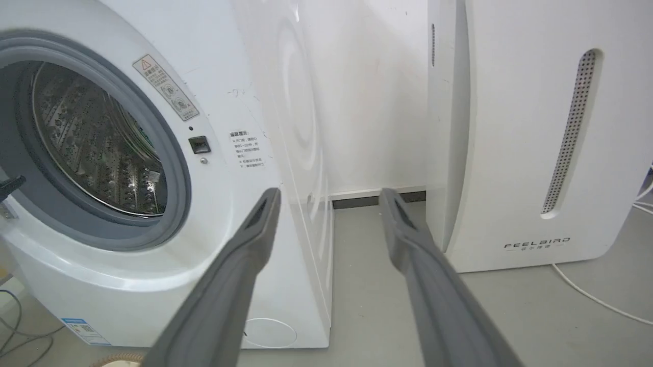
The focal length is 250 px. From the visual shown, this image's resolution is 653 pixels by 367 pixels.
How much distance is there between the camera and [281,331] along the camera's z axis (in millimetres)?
488

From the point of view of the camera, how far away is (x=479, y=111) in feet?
1.341

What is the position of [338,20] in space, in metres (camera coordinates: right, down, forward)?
(0.037, -0.431, 0.662)

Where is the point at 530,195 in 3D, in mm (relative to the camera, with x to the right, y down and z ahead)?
(401, 28, 479)

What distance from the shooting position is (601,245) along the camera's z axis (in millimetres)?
542

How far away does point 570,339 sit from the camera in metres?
0.452

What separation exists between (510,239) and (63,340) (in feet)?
3.879

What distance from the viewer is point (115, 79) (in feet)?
0.934

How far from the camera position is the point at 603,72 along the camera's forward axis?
1.178ft

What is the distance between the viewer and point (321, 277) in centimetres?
50.6

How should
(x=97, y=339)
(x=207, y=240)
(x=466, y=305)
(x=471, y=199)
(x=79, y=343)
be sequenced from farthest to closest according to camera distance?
(x=79, y=343), (x=97, y=339), (x=471, y=199), (x=207, y=240), (x=466, y=305)

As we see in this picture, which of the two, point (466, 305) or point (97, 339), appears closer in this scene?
point (466, 305)

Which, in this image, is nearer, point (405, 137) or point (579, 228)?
point (579, 228)

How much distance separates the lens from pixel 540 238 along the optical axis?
538mm

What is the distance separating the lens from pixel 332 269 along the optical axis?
27.10 inches

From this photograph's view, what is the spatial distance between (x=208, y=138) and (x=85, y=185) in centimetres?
38.7

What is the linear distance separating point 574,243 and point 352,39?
0.735 metres

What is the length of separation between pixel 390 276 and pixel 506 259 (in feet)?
0.912

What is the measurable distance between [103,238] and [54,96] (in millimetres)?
269

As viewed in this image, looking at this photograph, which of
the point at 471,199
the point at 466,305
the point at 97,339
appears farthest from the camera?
the point at 97,339

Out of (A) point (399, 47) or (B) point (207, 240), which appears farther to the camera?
(A) point (399, 47)

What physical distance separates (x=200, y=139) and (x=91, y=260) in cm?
37.1

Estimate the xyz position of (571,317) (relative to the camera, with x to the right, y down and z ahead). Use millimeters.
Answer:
(505, 280, 485)
